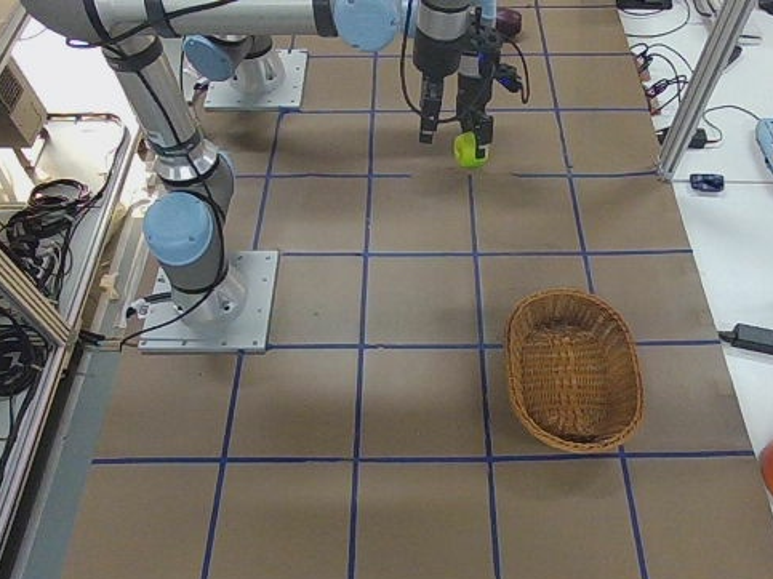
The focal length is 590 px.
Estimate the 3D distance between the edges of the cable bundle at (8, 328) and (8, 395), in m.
0.233
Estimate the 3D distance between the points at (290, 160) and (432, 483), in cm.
89.5
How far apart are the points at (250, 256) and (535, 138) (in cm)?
77.3
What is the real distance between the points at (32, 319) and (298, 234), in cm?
109.7
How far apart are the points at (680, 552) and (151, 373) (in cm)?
101.8
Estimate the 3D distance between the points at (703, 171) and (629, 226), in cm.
37.5
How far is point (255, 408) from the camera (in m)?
1.118
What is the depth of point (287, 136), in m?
1.501
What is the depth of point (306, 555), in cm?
98.0
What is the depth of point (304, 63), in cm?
163.5
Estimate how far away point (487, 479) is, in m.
1.047
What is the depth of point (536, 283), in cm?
126.2
